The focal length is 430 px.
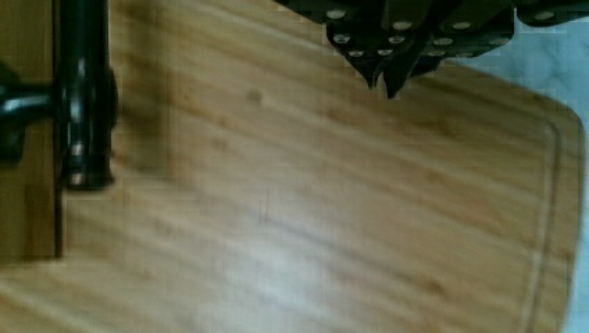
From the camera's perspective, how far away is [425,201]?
0.847 ft

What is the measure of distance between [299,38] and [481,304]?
19.5 centimetres

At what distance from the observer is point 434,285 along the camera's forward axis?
250mm

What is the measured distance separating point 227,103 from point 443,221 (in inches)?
5.95

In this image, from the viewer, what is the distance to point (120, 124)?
0.270m

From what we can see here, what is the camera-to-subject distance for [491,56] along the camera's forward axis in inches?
10.81

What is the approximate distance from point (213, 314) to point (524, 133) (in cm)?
21.6

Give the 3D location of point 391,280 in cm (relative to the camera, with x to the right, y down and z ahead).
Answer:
(5.3, 7.0, 25.1)

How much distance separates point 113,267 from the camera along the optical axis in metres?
0.256

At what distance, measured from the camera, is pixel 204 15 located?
0.280 meters

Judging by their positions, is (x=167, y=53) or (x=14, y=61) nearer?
(x=14, y=61)

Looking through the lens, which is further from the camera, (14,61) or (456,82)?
(456,82)

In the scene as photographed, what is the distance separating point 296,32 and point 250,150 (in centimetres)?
8.2

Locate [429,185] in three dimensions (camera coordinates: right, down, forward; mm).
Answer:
(78, 14, 260)

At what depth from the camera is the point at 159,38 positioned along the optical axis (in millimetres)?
278

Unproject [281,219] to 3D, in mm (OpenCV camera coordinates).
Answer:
(-12, 35, 258)

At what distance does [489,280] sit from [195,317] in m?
0.172

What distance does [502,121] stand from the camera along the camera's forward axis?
10.44 inches

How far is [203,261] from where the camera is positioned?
255 mm

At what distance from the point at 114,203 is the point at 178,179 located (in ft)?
0.135
